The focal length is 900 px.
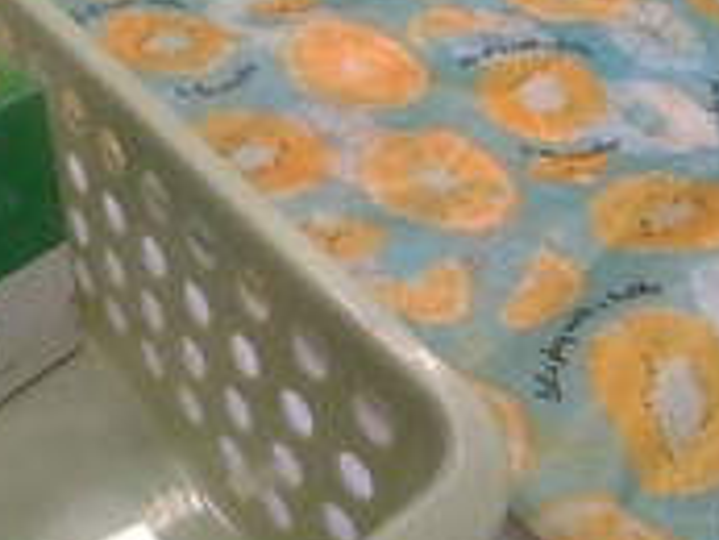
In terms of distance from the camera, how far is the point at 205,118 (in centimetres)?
27.4

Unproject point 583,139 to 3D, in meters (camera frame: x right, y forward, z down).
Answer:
(0.072, 0.296, -0.042)

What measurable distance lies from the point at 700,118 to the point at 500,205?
9.4 cm

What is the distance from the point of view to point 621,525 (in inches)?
7.60

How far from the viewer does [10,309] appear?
18.6cm

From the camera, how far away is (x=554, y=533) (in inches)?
7.52

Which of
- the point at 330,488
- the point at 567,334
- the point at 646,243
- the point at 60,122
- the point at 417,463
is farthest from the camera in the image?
the point at 646,243

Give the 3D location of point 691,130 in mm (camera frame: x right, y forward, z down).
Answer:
(110, 308, -46)

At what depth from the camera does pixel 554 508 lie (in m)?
0.193

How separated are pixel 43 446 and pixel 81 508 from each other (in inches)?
0.71

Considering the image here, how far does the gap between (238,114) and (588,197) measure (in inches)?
4.29

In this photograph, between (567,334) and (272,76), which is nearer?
(567,334)

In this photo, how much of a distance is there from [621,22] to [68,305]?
0.801 feet

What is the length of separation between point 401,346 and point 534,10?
0.254m

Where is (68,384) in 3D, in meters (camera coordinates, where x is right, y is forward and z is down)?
(-0.069, 0.209, 0.027)

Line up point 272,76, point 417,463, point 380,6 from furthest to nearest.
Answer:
point 380,6
point 272,76
point 417,463

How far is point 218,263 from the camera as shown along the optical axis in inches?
6.09

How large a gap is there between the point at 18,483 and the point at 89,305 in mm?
45

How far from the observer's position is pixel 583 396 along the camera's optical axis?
20.7cm

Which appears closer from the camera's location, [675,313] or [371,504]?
[371,504]

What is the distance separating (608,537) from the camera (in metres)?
0.190

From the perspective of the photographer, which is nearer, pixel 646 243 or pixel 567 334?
pixel 567 334

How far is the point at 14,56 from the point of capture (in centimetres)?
18.9
